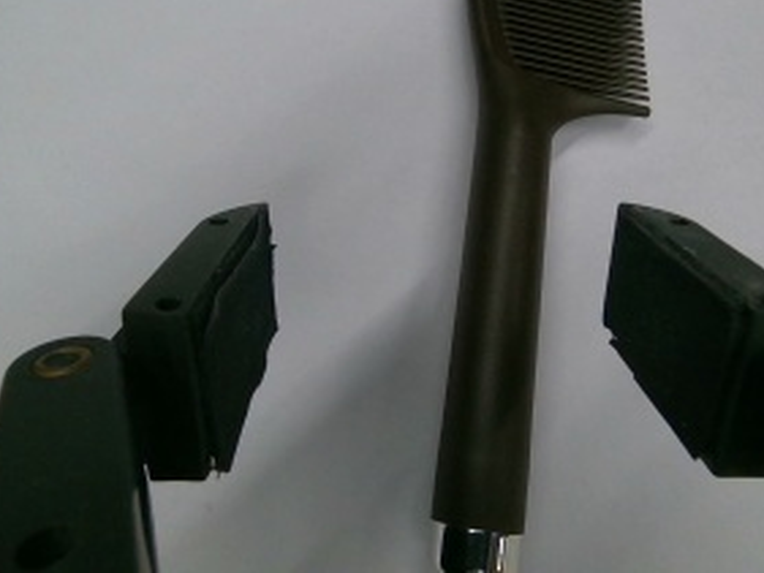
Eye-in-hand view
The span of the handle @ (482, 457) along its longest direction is 9.5 cm.
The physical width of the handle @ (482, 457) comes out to 1.8 cm.
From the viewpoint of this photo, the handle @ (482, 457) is 11.8 cm away.
